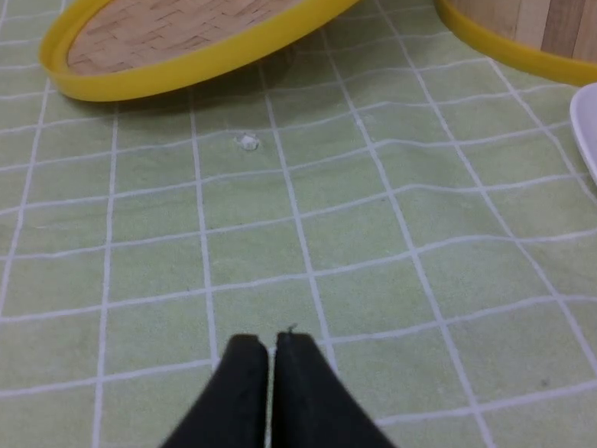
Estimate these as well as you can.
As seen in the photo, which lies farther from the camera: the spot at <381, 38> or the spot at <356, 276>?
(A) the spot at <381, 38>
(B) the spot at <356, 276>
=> A
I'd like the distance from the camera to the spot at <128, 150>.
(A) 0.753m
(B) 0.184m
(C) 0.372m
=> C
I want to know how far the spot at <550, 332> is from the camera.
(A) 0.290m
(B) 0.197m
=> A
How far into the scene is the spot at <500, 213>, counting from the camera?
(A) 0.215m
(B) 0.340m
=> B
